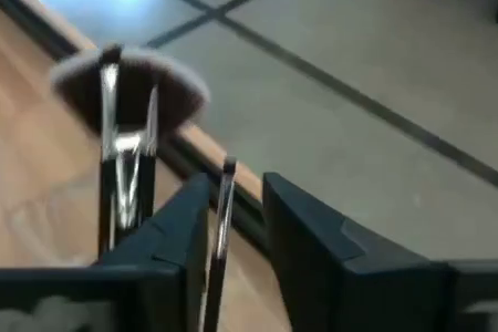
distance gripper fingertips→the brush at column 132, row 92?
0.079 m
